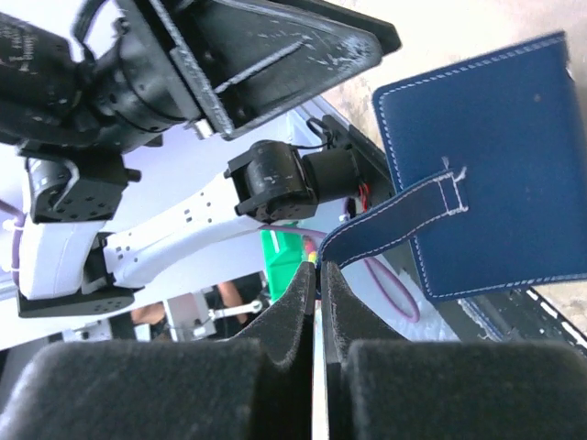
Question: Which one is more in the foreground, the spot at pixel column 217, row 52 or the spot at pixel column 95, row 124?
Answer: The spot at pixel column 217, row 52

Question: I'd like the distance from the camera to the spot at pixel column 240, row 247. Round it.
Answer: Approximately 102 centimetres

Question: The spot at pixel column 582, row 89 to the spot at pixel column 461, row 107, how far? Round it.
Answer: Approximately 8 centimetres

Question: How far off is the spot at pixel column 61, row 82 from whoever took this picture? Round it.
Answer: Approximately 23 centimetres

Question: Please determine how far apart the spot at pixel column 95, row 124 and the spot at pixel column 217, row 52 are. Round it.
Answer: Approximately 11 centimetres

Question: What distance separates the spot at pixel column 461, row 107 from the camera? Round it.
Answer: Approximately 18 centimetres

